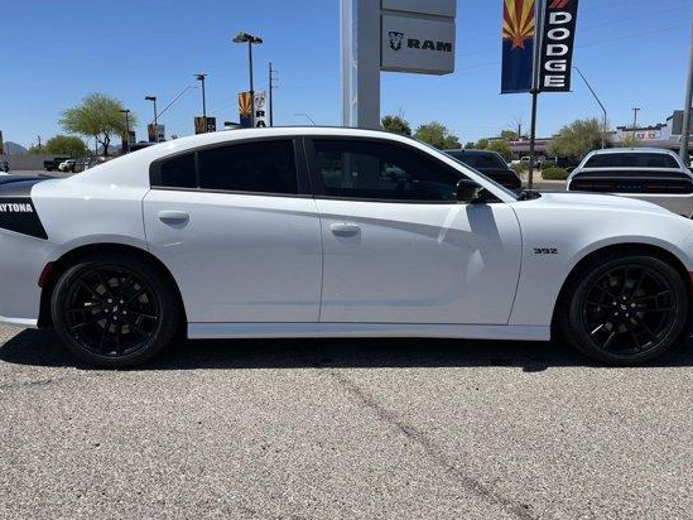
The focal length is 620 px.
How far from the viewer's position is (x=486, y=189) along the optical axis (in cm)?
416

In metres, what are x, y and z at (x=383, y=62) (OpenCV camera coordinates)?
(0.60, -3.25, 10.29)

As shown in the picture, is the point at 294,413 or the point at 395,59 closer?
the point at 294,413

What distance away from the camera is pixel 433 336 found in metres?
4.22

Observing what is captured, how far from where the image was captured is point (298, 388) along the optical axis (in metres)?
3.88

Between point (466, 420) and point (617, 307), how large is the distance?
5.03ft

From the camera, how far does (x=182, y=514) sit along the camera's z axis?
8.35 ft

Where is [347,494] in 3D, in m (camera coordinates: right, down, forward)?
(0.01, 1.02, 2.71)

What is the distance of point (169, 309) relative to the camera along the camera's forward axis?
4105 millimetres

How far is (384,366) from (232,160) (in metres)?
1.74

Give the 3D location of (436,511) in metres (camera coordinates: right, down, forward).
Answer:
(0.37, 1.04, 2.58)

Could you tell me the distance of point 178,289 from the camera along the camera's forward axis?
4.10 metres

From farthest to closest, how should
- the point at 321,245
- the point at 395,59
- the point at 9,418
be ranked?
the point at 395,59 → the point at 321,245 → the point at 9,418

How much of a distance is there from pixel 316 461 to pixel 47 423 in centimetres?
152

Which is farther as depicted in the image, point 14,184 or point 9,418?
point 14,184

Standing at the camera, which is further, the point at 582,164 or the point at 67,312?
the point at 582,164

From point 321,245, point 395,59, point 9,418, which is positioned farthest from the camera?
point 395,59

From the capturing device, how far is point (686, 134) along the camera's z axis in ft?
56.2

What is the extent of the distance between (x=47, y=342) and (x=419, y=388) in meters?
2.89

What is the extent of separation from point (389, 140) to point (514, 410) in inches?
75.6

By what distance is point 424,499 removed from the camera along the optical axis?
2678 millimetres

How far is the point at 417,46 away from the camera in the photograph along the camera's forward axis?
416 inches

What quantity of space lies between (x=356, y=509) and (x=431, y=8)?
9.90m
